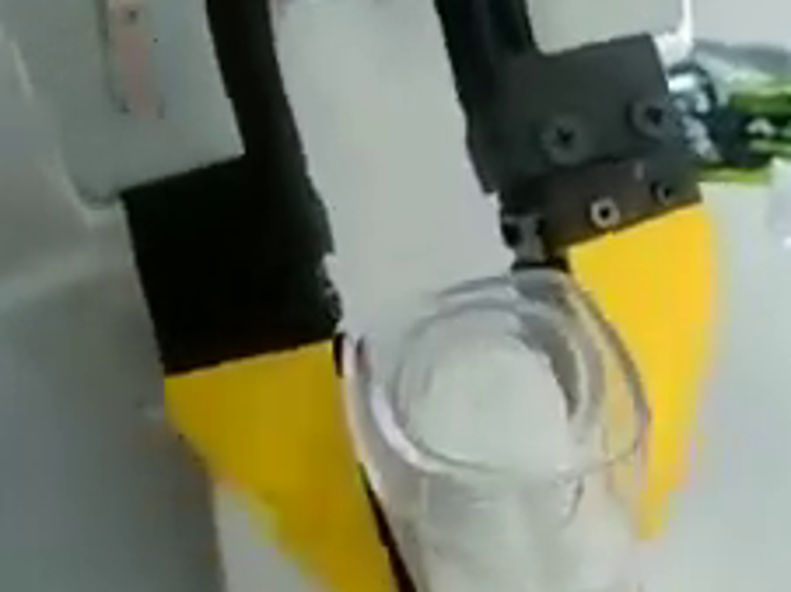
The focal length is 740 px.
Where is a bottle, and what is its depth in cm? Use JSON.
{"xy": [495, 408], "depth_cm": 7.3}
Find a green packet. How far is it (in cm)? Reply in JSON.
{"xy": [761, 103], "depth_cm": 35.7}
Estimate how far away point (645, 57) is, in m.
0.087
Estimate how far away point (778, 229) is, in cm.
28.2
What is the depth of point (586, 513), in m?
0.076
